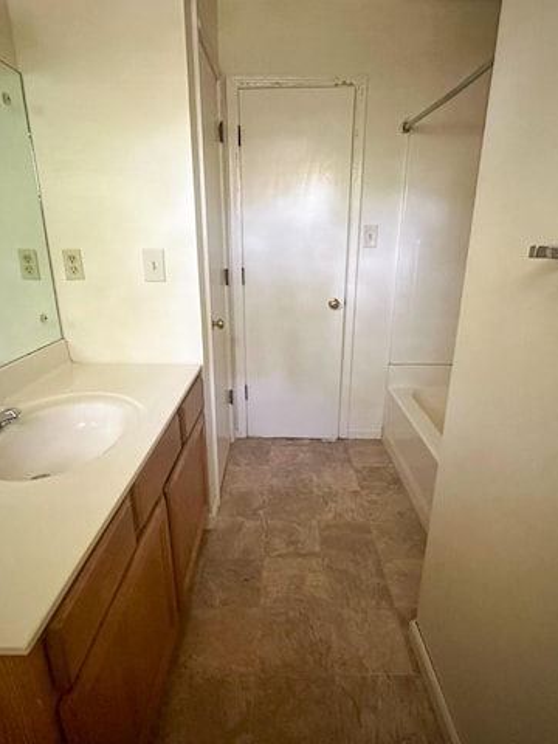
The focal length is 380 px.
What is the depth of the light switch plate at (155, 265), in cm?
148.4
